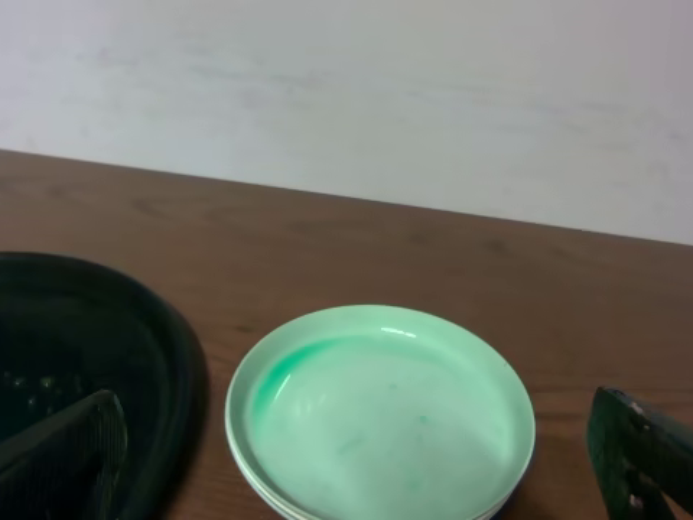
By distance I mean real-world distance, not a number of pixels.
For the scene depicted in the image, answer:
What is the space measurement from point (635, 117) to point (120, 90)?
649 mm

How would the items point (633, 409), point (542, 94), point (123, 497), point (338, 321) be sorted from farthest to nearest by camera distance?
1. point (542, 94)
2. point (338, 321)
3. point (123, 497)
4. point (633, 409)

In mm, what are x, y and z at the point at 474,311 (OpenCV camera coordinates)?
(119, 48, 435)

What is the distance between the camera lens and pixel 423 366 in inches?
13.55

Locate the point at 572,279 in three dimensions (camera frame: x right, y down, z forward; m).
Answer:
(0.244, 0.021, 0.503)

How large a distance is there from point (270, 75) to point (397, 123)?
0.169 meters

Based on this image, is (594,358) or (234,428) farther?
(594,358)

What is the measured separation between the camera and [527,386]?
35.4 cm

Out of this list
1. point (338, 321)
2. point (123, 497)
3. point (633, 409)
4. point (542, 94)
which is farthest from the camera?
point (542, 94)

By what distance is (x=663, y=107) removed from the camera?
529mm

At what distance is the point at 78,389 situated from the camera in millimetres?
307

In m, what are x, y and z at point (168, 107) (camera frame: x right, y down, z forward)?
(-0.239, -0.205, 0.626)

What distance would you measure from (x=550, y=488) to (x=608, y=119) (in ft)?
1.451

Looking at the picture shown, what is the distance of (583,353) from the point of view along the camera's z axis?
15.55 inches

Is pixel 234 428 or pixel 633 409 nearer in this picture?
pixel 633 409

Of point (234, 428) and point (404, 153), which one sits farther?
point (404, 153)

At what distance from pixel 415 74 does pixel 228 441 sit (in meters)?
0.458

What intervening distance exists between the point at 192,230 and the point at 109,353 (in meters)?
0.222

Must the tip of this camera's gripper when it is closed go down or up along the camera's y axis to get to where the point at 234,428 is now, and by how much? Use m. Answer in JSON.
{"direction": "down", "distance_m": 0.065}

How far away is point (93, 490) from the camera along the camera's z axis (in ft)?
0.281

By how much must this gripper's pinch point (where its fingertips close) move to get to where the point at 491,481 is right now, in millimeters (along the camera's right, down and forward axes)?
(83, 93, 173)

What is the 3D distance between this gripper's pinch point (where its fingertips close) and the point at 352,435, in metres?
0.213

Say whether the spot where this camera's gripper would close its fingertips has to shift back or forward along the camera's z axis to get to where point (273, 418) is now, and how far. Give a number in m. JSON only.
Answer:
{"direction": "forward", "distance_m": 0.206}

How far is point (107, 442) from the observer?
90 mm

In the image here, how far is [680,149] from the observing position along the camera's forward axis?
1.794 feet

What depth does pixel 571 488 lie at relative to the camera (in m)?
0.279
